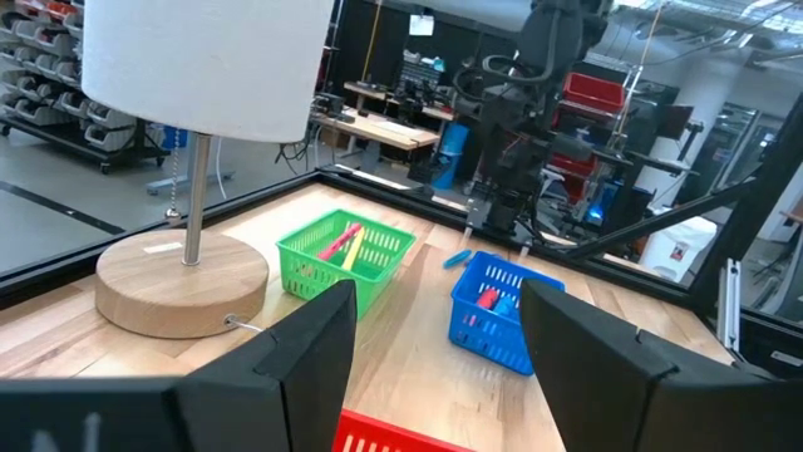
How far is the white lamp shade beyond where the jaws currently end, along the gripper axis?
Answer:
18.5 cm
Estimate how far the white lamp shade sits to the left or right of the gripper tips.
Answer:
left: 14.2 cm
